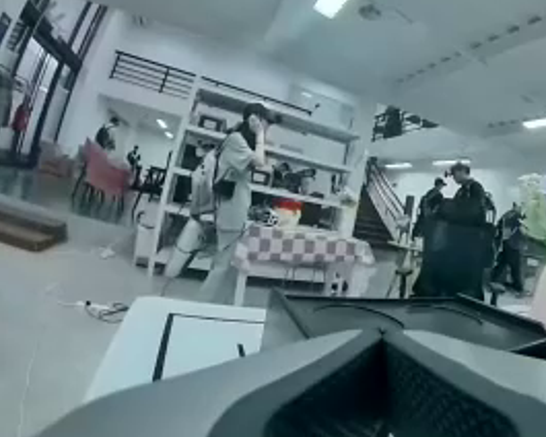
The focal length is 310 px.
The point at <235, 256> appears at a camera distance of 1970 mm.
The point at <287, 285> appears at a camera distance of 3380 mm.
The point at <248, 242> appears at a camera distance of 1984 mm.
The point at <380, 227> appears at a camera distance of 4848 mm.
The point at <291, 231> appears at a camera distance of 2011 mm.
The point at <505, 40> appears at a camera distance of 2078 mm.
